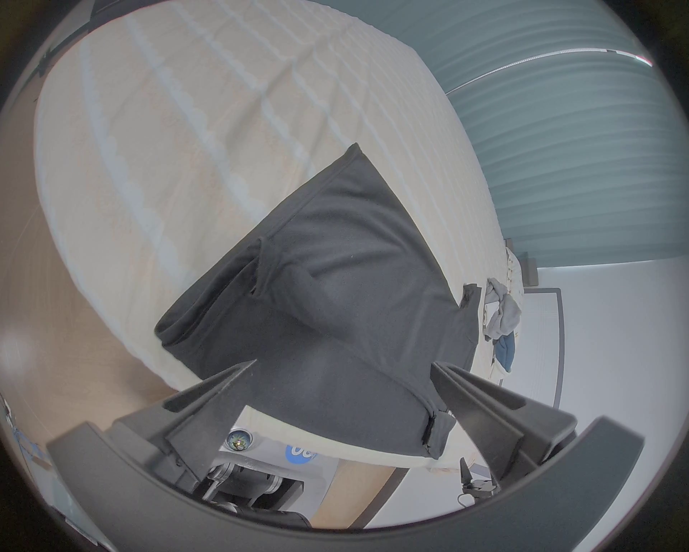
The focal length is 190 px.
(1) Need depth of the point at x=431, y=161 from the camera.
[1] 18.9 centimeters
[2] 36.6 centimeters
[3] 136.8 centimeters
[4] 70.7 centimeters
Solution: 2
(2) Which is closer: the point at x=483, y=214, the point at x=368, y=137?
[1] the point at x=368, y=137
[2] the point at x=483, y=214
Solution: 1
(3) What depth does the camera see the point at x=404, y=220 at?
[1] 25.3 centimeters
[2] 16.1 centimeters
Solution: 1
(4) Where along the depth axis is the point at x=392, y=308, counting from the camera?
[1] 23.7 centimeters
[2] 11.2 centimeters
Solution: 1
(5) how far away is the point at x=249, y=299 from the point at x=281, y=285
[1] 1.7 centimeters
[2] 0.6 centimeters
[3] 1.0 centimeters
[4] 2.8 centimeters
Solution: 4
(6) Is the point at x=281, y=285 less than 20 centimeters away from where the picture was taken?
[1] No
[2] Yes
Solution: 2
